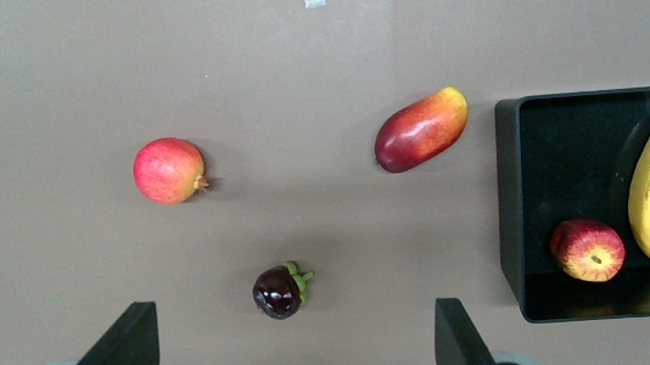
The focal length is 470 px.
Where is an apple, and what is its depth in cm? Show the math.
Position in the image: (586, 246)
Opposite edges: (587, 219), (587, 280)
Apparent size = 280 - 219 = 61 px
Physical size ≈ 6.8 cm
Distance = focal length * physical size / apparent size = 470 * 6.8 / 61 = 52.4 cm
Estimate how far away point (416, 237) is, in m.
0.59
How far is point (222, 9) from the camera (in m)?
0.56
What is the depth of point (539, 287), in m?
0.56
